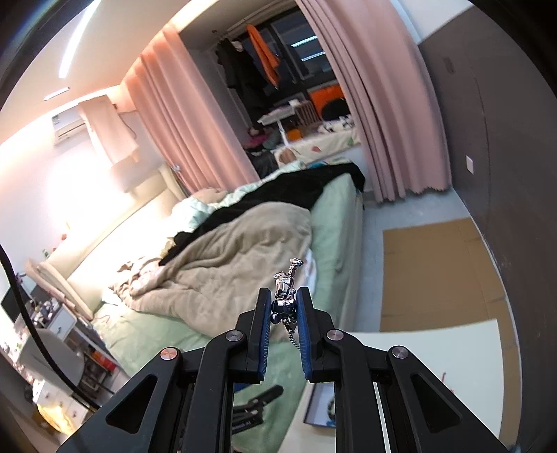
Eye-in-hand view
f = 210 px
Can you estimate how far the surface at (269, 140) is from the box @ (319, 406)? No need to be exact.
2.4 m
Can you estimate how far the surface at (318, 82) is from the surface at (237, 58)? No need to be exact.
1.0 m
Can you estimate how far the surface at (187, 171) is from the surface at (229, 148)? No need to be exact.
0.7 m
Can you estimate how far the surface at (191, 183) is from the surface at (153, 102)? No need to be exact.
1.1 m
